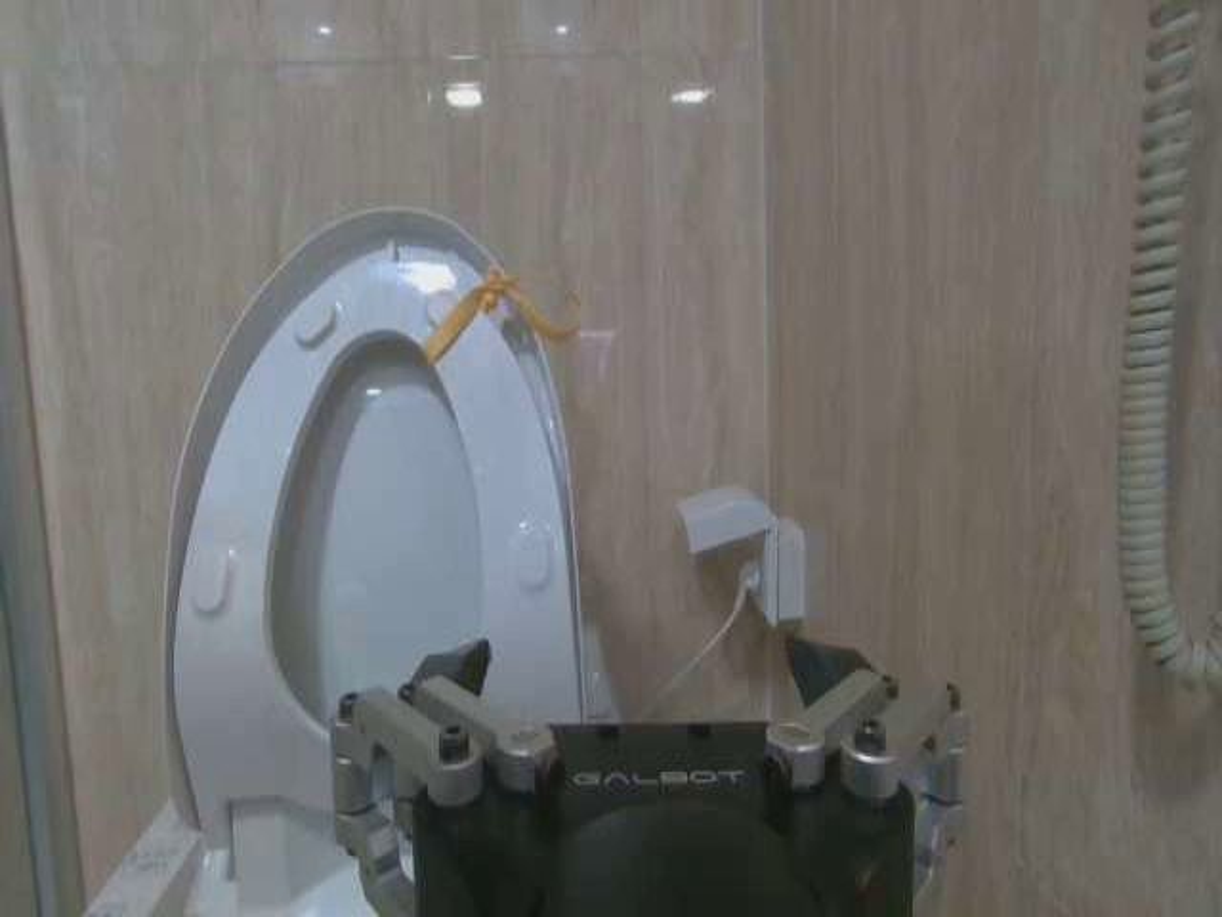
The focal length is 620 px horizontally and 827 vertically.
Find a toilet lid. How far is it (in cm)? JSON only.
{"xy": [371, 497], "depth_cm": 63.4}
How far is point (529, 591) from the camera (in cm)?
56.5
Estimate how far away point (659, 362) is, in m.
0.931
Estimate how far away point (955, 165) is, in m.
0.484
